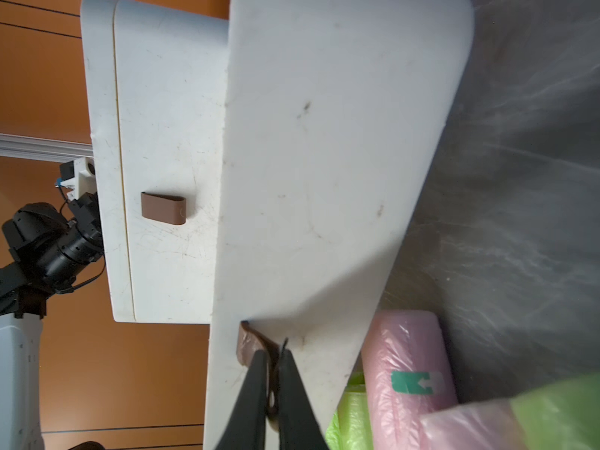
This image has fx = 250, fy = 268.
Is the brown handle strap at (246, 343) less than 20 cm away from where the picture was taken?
yes
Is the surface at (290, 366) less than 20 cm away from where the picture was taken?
yes
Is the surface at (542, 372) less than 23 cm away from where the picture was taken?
yes
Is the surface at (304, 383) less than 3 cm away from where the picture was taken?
no
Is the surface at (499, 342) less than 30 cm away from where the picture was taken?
yes
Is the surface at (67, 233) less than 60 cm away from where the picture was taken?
yes
